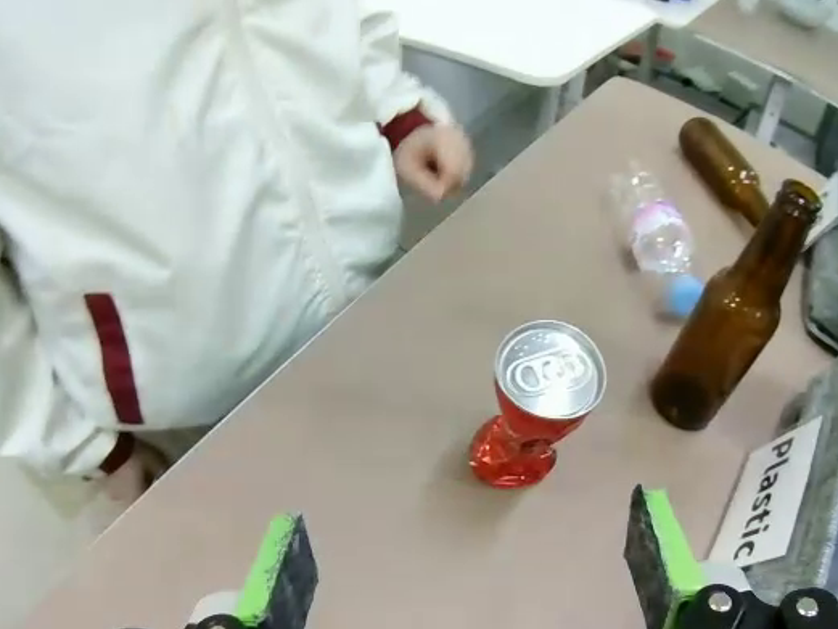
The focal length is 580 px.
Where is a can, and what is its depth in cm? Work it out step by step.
Location: (550, 374)
Endpoints: (498, 395), (585, 419)
Size in pixels = sqrt((585 - 498)^2 + (419 - 395)^2) = 90 px
Physical size: about 4.1 cm
Distance = focal length * physical size / size in pixels = 580 * 4.1 / 90 = 26.4 cm
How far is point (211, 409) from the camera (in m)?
0.439
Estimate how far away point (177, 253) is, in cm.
35.8
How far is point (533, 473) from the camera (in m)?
0.333
